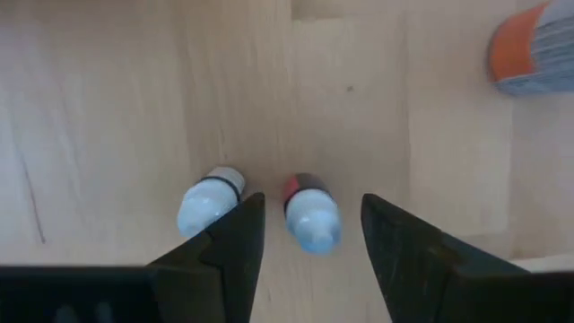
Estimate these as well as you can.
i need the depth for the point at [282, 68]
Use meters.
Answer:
0.111
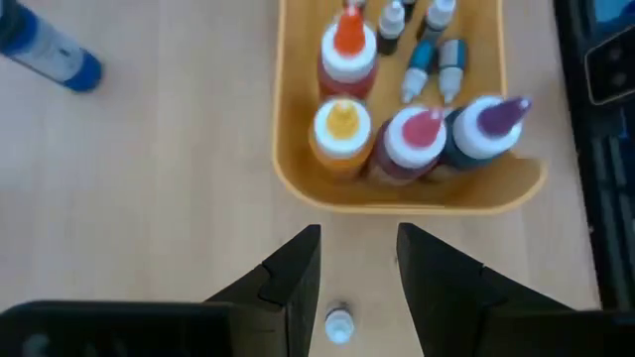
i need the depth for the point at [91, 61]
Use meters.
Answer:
0.257
